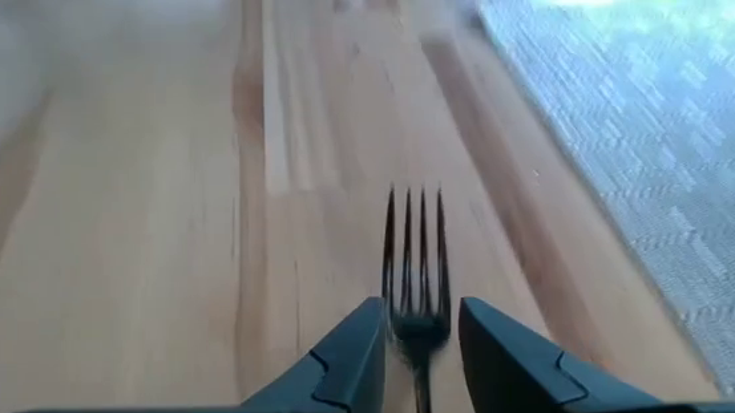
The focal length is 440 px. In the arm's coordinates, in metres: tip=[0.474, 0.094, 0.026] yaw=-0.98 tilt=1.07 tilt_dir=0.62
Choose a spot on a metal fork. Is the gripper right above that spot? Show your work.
Metal fork: pixel (419, 327)
Spot straight below the gripper: (424, 362)
Offset right in the image: about -0.001 m
Offset up in the image: about 0.011 m
Image right, in the arm's axes = (cos(yaw), sin(yaw)) = (cos(-0.98), sin(-0.98)) = (0.557, -0.830)
Image up, in the arm's axes = (-sin(yaw), cos(yaw)) = (0.830, 0.557)
Move = offset right * image right + offset up * image up = -0.001 * (0.557, -0.830) + 0.011 * (0.830, 0.557) = (0.009, 0.007) m
Target = tip + move = (0.474, 0.094) + (0.009, 0.007) = (0.483, 0.101) m
Distance to move = sqrt(0.009^2 + 0.007^2) = 0.011 m
Lined up (within 0.02 m)? 0.011 < 0.02, so yes
